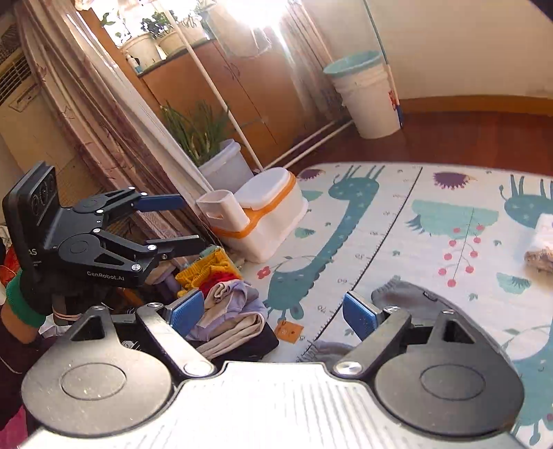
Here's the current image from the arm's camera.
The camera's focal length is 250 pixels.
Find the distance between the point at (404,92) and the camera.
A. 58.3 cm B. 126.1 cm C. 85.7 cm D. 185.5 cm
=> B
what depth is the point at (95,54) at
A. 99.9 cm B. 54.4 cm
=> B
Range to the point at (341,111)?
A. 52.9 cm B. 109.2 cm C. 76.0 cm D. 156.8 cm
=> D
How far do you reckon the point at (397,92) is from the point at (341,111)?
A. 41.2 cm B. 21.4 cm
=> A
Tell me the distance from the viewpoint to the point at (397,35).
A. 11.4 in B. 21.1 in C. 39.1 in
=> C
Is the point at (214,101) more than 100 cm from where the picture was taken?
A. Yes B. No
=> A
